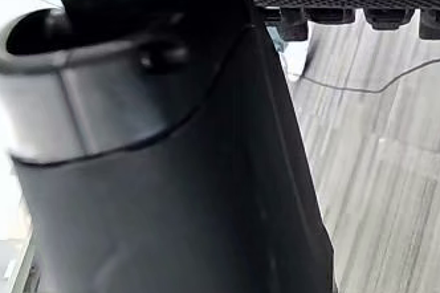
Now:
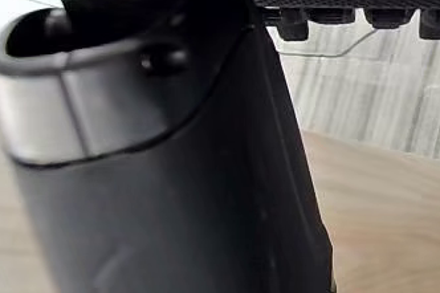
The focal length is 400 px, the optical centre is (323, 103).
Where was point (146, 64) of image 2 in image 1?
on the gripper
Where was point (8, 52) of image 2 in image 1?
on the gripper
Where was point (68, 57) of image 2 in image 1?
on the gripper
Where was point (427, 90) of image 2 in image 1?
out of view
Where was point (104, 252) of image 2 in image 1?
on the gripper
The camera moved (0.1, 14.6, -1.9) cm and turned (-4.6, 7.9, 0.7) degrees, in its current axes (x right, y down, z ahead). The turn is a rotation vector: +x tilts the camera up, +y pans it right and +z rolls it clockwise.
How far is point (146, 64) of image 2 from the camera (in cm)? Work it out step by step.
Match in image 1: it moves with the camera, so can't triangulate
Estimated depth ~ 4.8 cm
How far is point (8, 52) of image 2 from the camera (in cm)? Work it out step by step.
Match in image 1: it moves with the camera, so can't triangulate
Estimated depth ~ 5.1 cm
